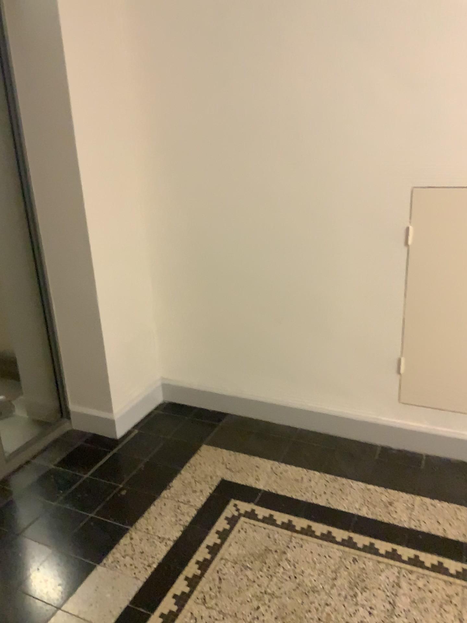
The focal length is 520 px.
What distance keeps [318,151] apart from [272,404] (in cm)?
130

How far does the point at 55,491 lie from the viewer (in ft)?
7.64

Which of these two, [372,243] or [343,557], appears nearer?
[343,557]

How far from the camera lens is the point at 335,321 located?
2463 millimetres

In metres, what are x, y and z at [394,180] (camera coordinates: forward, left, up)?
(2.16, -0.67, 0.52)

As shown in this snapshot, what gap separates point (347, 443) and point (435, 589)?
864 millimetres

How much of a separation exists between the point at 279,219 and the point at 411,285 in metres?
0.66

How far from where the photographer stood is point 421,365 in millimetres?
2332

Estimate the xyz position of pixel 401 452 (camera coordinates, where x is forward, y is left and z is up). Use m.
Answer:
(2.46, -0.80, -0.70)

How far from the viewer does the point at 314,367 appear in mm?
2592

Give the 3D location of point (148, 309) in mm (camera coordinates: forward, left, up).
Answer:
(2801, 453, -24)

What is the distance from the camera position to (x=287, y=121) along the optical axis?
7.52ft

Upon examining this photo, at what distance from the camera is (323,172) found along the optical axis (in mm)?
2287

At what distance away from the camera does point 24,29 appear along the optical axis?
7.34ft

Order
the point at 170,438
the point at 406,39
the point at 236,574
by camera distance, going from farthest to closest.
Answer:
the point at 170,438 > the point at 406,39 > the point at 236,574

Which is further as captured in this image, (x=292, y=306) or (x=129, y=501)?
(x=292, y=306)

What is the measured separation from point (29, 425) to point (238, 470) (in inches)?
50.0

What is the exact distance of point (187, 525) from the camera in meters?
2.08

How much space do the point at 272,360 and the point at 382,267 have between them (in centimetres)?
75

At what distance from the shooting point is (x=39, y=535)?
2.07 metres

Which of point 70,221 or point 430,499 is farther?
point 70,221

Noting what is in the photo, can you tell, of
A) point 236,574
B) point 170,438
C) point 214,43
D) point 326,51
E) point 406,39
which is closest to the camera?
point 236,574

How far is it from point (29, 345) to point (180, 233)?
3.40 feet
